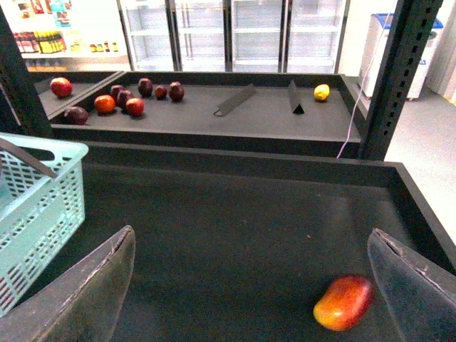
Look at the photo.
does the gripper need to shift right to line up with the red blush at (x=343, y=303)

Yep

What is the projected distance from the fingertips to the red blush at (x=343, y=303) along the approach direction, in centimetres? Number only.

20.9

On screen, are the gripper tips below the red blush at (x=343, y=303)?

Nope

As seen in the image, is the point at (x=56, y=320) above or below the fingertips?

Below

